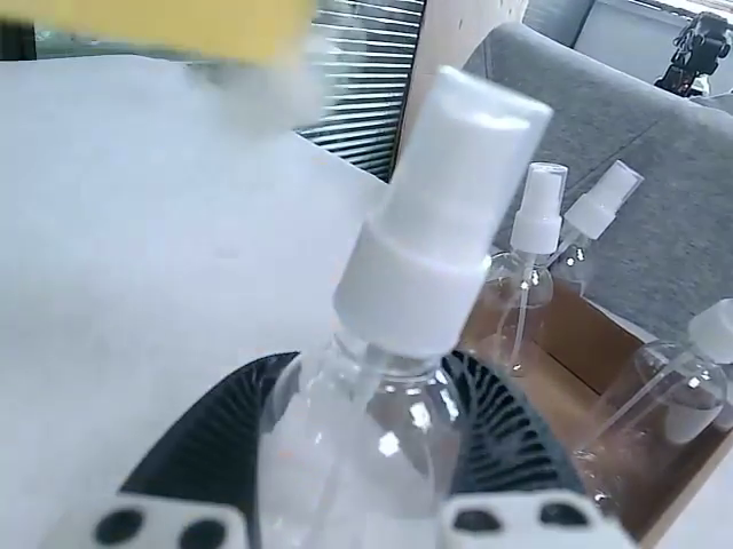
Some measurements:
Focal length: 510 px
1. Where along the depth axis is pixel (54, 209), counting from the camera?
358mm
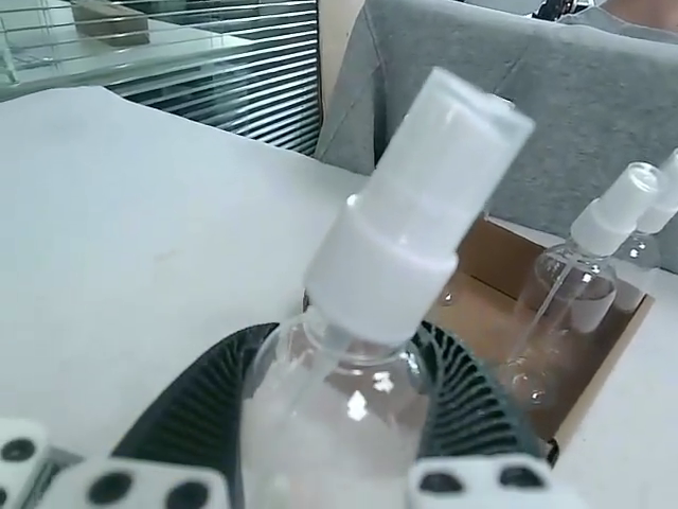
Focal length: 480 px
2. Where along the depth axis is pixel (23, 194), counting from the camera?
441mm
